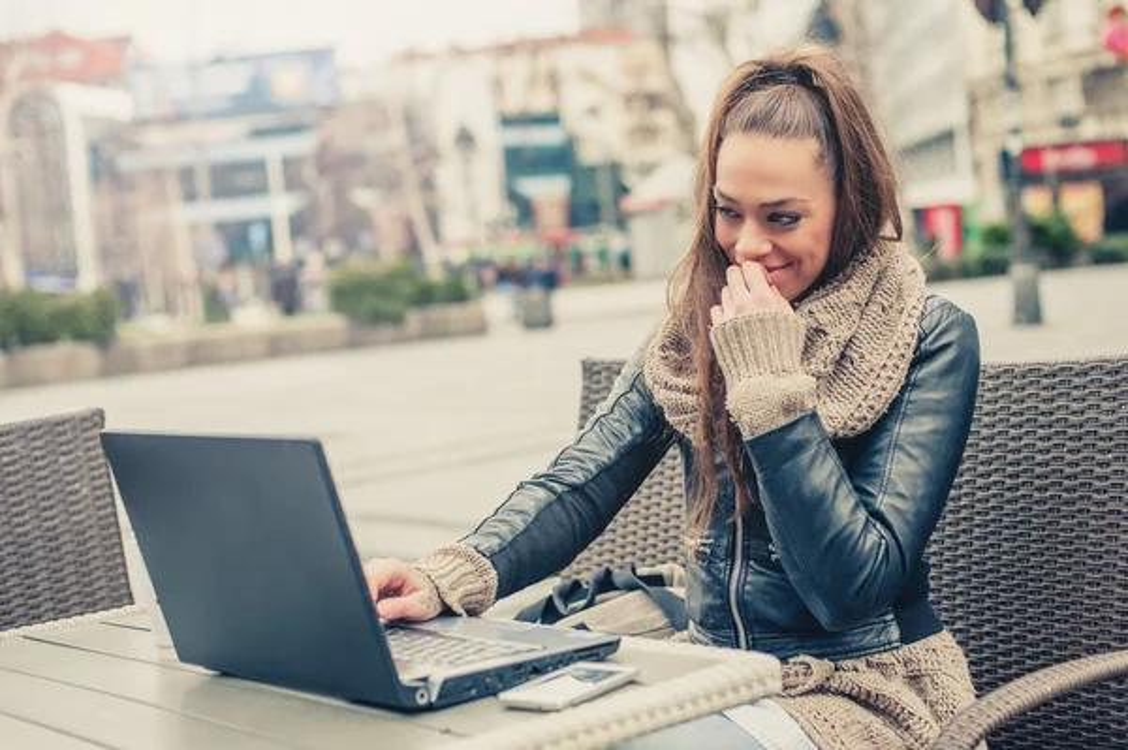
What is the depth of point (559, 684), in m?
1.519
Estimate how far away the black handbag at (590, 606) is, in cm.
249.8
